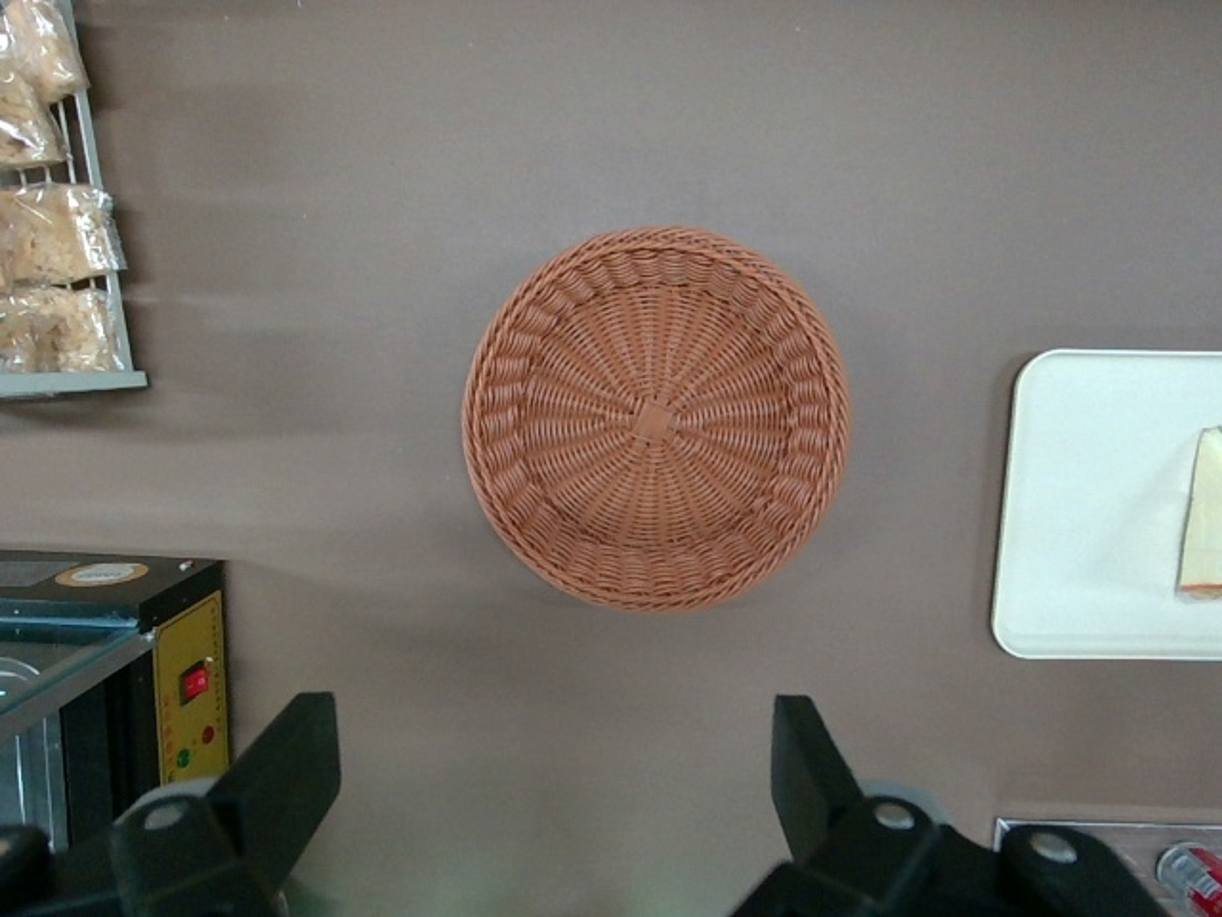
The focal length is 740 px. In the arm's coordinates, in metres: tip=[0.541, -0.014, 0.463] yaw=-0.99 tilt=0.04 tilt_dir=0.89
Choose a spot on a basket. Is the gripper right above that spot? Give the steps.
Basket: pixel (655, 419)
Spot straight below the gripper: (605, 464)
Error right in the picture ~ 0.042 m
Error up in the picture ~ 0.036 m
Picture right, in the arm's axes = (cos(yaw), sin(yaw)) = (cos(-0.99), sin(-0.99)) = (0.549, -0.836)
Picture up, in the arm's axes = (-sin(yaw), cos(yaw)) = (0.836, 0.549)
Move = error right * picture right + error up * picture up = 0.042 * (0.549, -0.836) + 0.036 * (0.836, 0.549) = (0.053, -0.015) m
Target = tip + move = (0.541, -0.014) + (0.053, -0.015) = (0.594, -0.029) m
Distance to move = sqrt(0.053**2 + (-0.015)**2) = 0.055 m
Lined up (within 0.02 m)? 0.055 >= 0.02, so no
